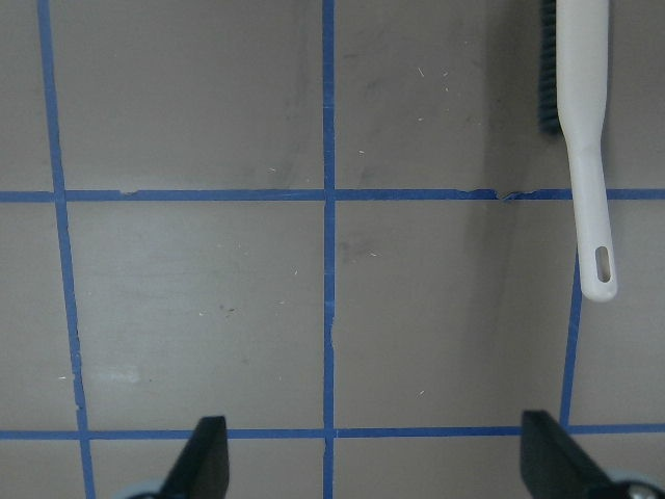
I need the distance from the fingertips to the handle at (594, 246). [mm] Leave out the unit. 288
